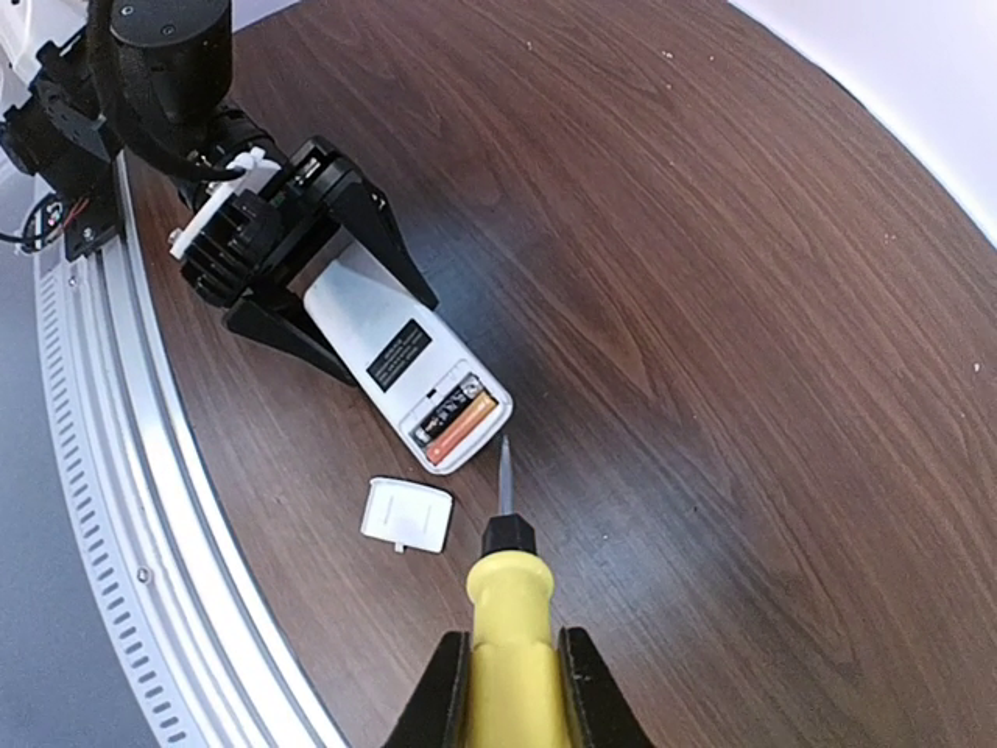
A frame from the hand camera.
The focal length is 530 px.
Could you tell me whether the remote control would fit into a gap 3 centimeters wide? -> no
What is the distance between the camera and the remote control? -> 25.8 centimeters
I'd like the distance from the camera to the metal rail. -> 30.1 centimeters
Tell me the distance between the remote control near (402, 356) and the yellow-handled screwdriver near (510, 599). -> 17.8 centimeters
